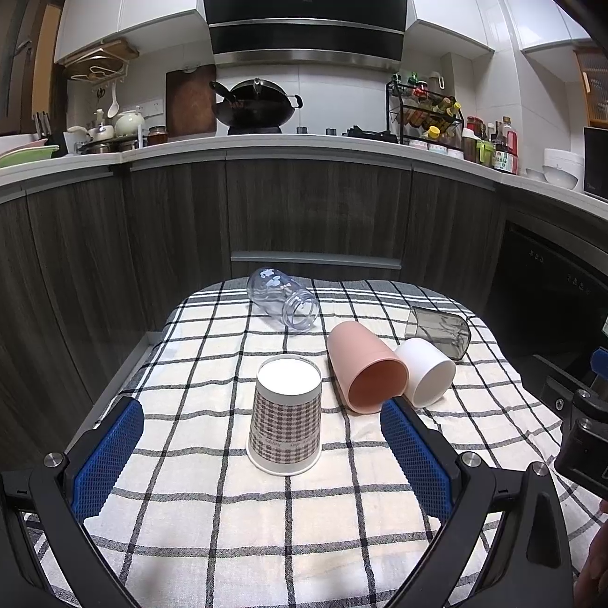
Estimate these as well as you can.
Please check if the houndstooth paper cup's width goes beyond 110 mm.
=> no
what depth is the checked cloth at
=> approx. 190 mm
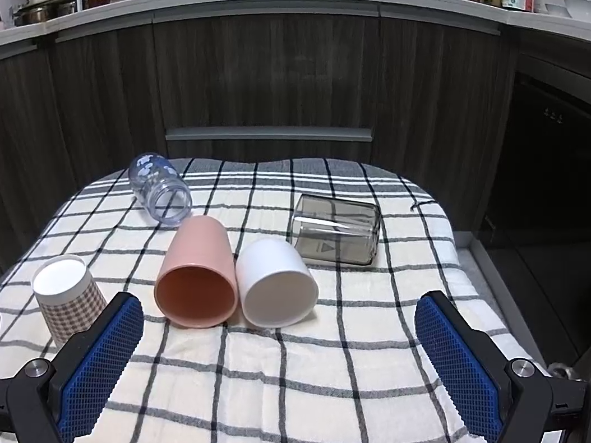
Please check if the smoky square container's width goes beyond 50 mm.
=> yes
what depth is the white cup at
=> approx. 274 mm
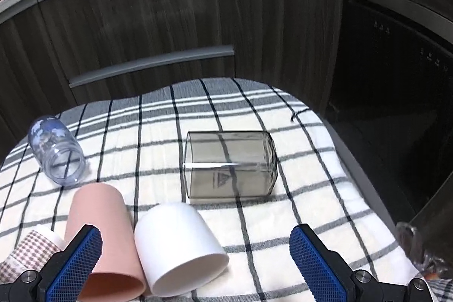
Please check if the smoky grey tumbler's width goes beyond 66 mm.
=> yes
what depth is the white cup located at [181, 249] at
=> approx. 153 mm
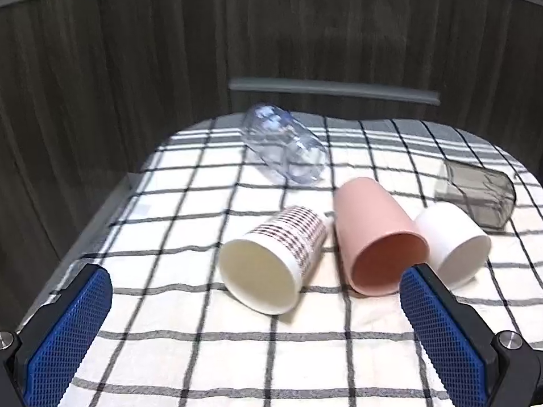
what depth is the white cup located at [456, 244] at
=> approx. 246 mm
